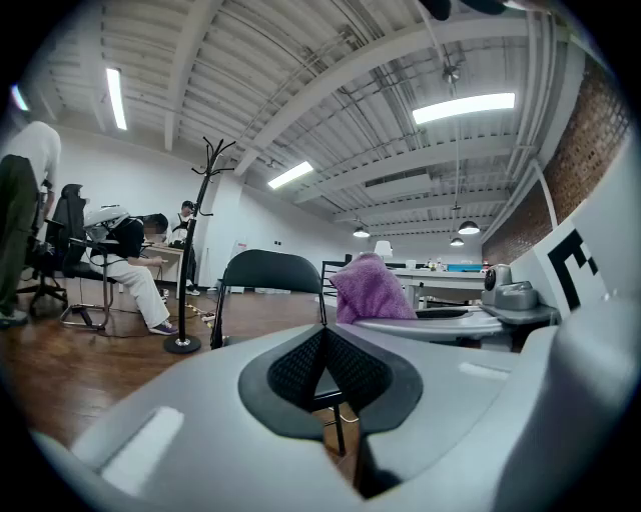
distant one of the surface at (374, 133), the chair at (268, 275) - the surface at (374, 133)
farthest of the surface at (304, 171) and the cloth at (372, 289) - the surface at (304, 171)
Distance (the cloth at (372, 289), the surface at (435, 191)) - 4.62 meters
